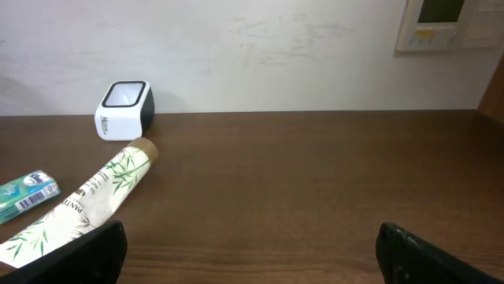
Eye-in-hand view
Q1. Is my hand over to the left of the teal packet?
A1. no

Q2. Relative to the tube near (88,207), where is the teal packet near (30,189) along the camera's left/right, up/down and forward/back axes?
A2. 0.109m left; 0.012m up; 0.047m forward

